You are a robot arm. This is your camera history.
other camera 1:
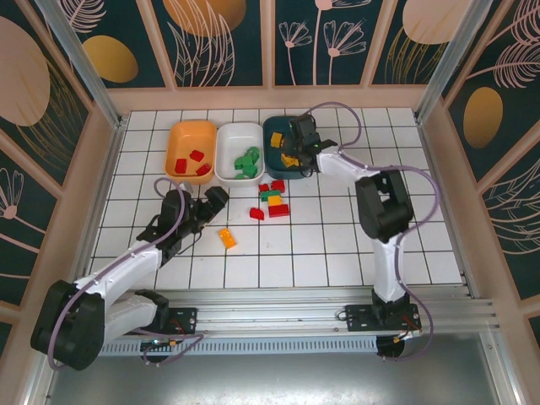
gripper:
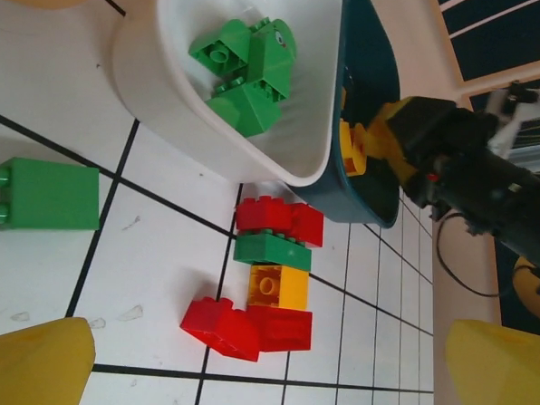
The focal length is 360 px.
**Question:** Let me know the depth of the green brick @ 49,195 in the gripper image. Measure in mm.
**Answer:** Its depth is about 160 millimetres.

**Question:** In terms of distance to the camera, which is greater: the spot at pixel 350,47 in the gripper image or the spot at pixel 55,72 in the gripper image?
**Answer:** The spot at pixel 350,47 in the gripper image is further away.

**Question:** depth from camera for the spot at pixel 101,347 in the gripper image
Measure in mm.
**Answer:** Depth: 186 millimetres.

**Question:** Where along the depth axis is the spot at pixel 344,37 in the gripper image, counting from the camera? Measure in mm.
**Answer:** I'd say 320 millimetres.

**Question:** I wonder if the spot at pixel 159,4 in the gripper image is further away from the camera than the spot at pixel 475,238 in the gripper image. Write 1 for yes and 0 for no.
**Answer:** 0

